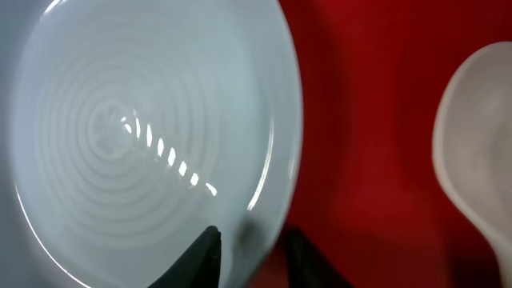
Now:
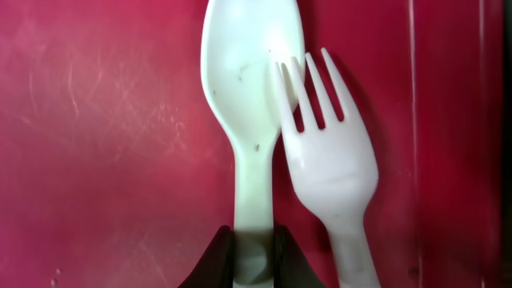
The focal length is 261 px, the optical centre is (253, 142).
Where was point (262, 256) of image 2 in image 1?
on the gripper
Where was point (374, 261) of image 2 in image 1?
out of view
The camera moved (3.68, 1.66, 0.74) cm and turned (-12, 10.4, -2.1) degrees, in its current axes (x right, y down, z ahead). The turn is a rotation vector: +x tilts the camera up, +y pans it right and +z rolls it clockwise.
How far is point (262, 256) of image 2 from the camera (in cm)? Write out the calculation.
Match in image 1: it moves with the camera, so can't triangulate
Depth by eye ≈ 7.0 cm
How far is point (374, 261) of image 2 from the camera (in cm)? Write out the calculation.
Match in image 1: out of view, so can't triangulate
Depth by eye ≈ 9.4 cm
